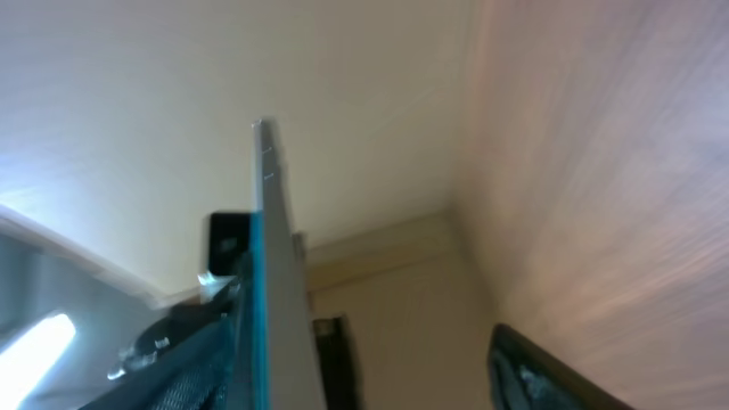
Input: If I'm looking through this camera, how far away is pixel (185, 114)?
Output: Estimated at 48.9 cm.
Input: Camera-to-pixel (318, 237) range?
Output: About 86.3 cm.
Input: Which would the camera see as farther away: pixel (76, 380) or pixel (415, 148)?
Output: pixel (76, 380)
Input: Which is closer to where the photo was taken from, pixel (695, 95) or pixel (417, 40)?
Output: Closer: pixel (695, 95)
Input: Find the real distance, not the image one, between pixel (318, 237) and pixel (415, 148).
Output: It comes to 32.4 cm.
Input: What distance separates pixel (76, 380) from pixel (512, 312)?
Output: Close to 235.3 cm.
